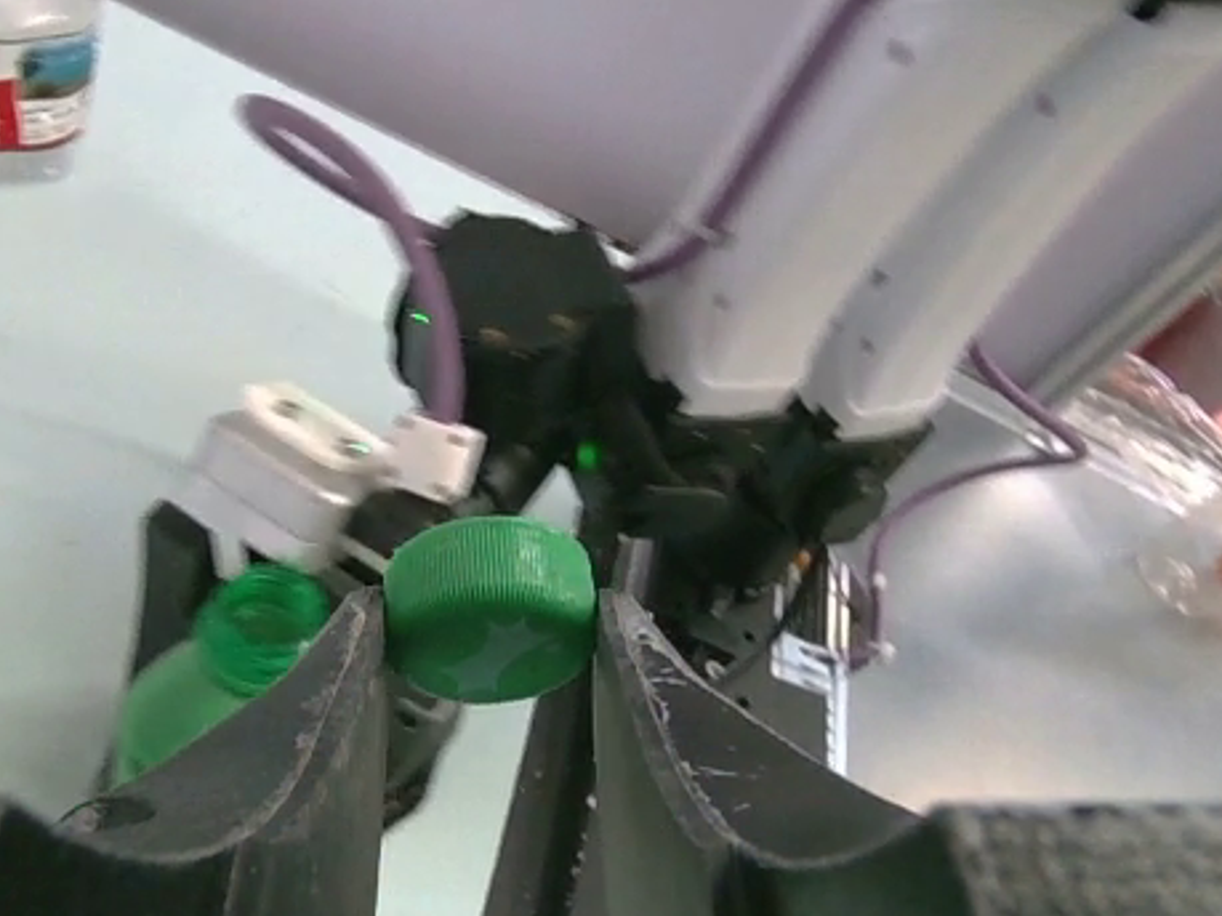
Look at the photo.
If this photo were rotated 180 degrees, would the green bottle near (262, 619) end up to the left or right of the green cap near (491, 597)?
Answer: Right.
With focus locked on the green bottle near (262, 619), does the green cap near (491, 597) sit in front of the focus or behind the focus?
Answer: In front of the focus.
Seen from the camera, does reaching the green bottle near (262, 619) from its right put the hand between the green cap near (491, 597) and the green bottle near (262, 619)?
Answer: Yes.
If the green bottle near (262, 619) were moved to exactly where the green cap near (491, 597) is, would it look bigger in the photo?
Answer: Yes.
